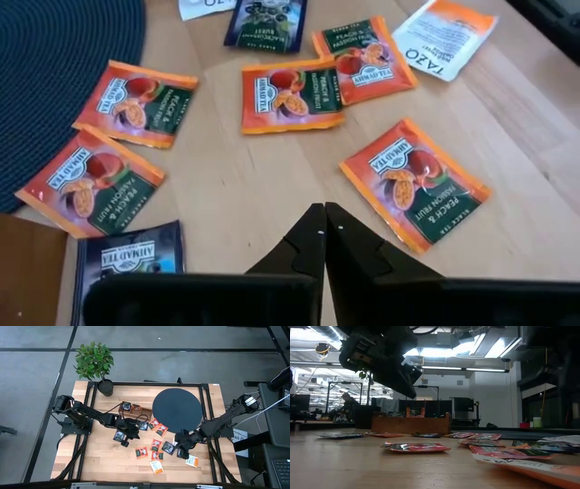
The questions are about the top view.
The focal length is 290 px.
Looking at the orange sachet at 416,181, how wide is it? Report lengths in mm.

74 mm.

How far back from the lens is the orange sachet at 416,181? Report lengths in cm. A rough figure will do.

19 cm.

